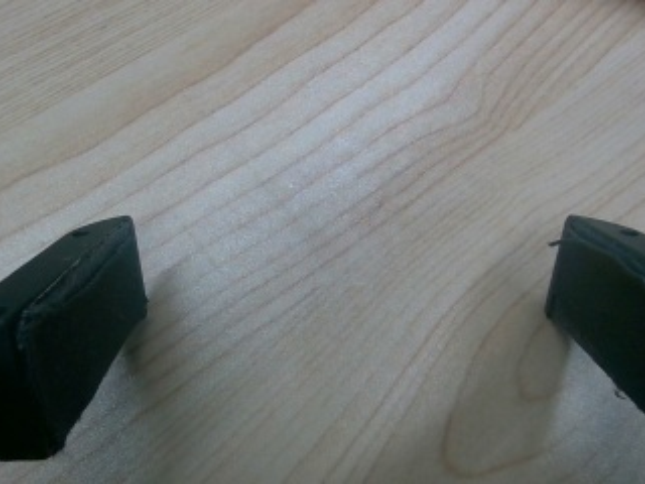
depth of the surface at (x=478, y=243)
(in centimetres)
About 10.4 centimetres

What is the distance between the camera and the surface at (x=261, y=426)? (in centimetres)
About 8.8 centimetres

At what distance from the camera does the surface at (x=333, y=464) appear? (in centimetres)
About 8.6 centimetres

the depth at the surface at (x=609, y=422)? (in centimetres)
About 9.0 centimetres

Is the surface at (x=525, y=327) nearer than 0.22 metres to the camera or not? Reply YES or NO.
YES

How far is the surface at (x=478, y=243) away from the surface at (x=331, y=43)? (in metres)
About 0.071 metres

